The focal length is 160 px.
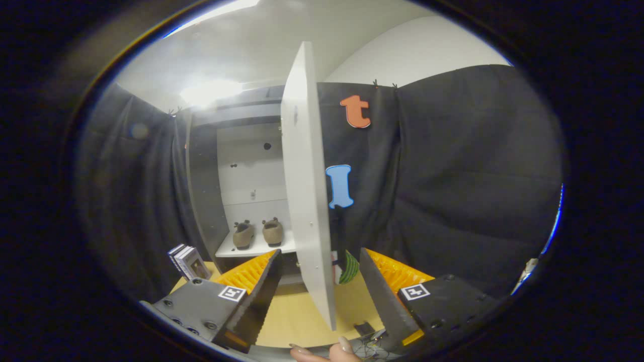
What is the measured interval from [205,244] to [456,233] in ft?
3.86

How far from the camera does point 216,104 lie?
43.0 cm

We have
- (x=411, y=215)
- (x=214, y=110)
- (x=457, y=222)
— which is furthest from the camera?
(x=411, y=215)

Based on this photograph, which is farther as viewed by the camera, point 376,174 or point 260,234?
point 376,174

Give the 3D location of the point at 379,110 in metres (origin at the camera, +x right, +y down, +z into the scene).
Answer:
(0.352, -0.582, 0.942)

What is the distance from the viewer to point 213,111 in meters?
0.43

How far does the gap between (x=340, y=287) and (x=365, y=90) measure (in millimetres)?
1382

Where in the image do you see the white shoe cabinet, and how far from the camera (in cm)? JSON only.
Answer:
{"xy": [251, 171], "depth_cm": 75.8}

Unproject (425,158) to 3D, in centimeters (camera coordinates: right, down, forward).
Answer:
(57.4, -19.3, 82.1)

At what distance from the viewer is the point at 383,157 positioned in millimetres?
984

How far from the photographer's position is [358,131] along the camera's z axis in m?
0.98

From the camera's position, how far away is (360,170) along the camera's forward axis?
3.315 ft

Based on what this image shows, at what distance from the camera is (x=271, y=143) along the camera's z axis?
77.6 cm

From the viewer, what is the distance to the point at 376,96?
0.93 metres

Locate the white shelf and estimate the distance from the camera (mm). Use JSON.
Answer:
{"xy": [254, 250], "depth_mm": 543}

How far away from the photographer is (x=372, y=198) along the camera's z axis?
1030 mm

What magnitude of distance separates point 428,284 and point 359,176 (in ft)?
3.19

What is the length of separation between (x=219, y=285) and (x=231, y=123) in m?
0.70

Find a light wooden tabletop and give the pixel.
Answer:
(292, 317)

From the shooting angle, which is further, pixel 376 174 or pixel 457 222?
pixel 376 174
